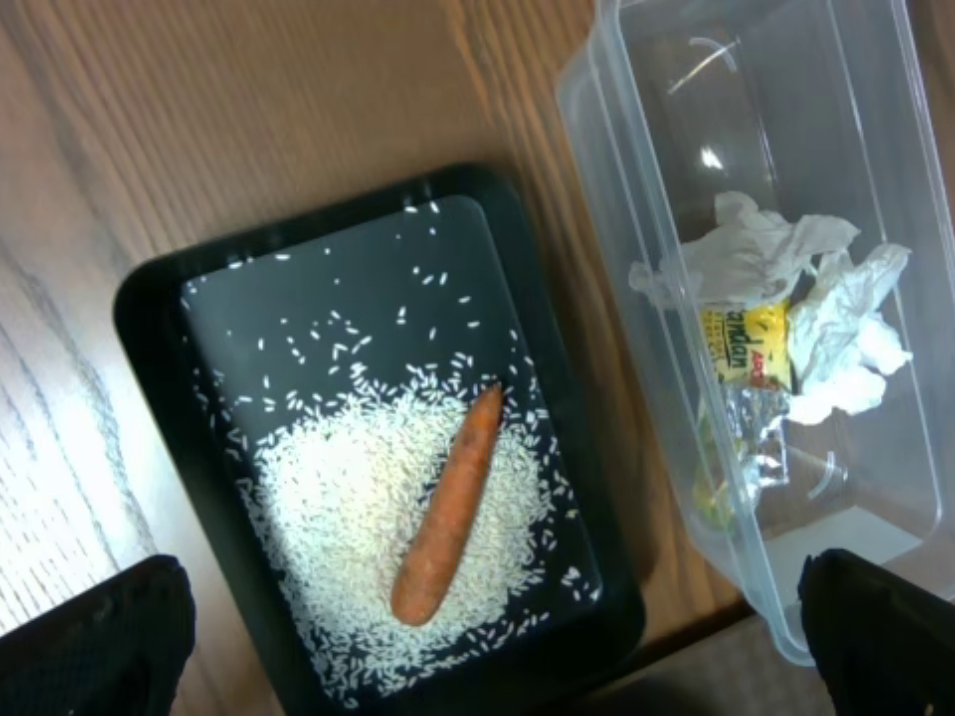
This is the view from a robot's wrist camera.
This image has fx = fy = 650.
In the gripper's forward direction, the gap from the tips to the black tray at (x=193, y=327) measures two hundred twenty-one millimetres.
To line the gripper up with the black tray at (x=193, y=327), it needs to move one hundred forty-six millimetres left.
